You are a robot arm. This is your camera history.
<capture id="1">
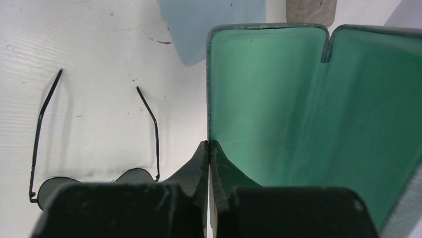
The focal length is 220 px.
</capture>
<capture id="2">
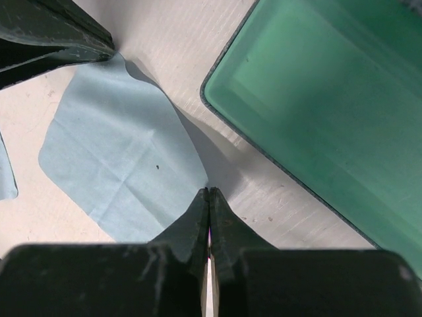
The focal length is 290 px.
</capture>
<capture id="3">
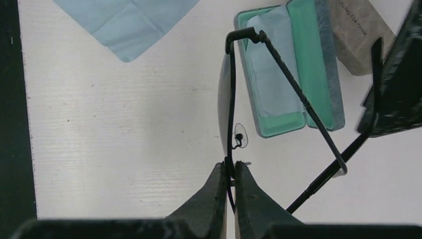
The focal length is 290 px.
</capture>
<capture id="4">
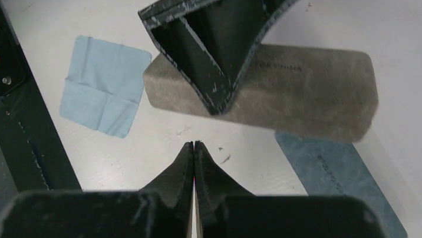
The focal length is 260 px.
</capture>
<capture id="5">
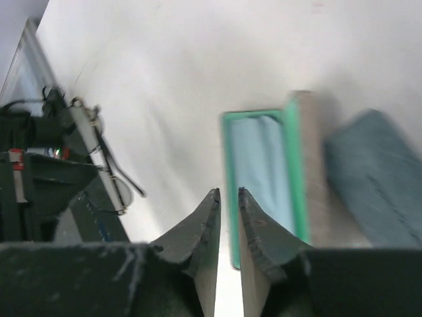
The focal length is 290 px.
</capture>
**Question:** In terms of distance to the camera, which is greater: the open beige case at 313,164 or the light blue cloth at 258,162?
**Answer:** light blue cloth

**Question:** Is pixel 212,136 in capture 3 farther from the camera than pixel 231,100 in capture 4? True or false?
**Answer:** true

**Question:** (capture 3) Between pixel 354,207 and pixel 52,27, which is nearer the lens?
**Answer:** pixel 52,27

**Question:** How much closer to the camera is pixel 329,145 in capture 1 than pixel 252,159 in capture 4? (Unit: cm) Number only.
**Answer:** 20.1

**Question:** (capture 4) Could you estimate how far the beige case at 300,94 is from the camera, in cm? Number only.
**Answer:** 16.1

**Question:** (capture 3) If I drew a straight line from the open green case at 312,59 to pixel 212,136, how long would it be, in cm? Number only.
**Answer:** 15.5

